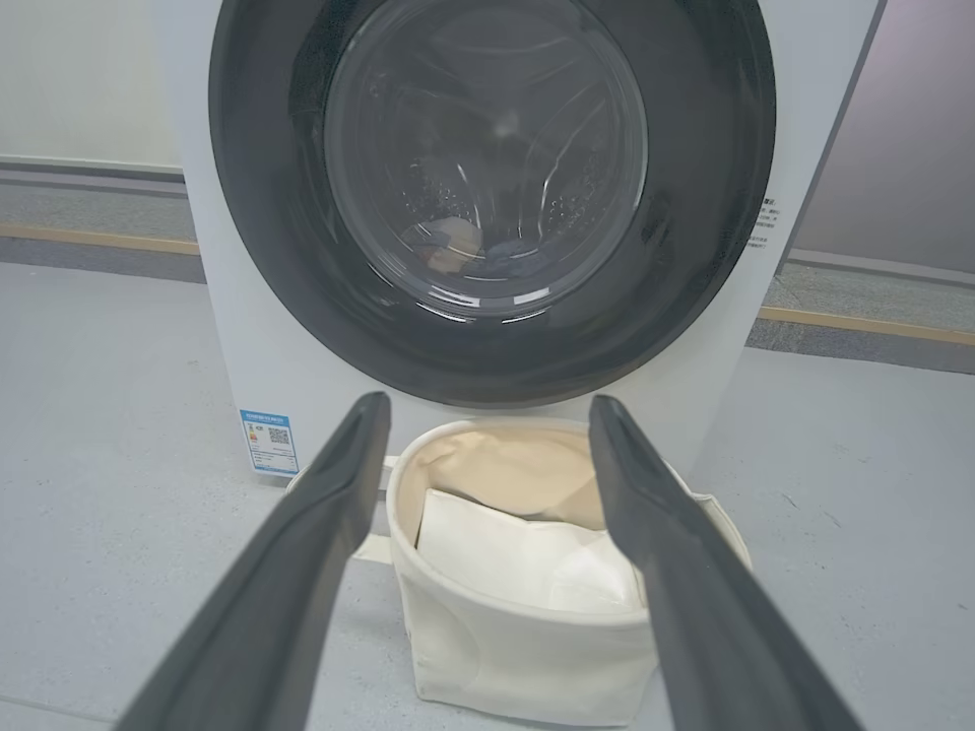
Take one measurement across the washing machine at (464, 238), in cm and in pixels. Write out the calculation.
Real size ~ 58.9 cm
Opposite edges: (198, 238), (788, 238)
Size in the image = 788 - 198 = 590 px
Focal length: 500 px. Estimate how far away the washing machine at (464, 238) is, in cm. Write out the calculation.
Distance from the camera = focal length * real size / size in the image = 500 * 58.9 / 590 = 49.9 cm
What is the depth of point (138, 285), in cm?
126.2
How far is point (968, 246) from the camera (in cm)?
131.6
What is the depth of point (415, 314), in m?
0.521
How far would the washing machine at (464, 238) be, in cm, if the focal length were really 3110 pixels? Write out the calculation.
Distance from the camera = focal length * real size / size in the image = 3110 * 58.9 / 590 = 310.5 cm
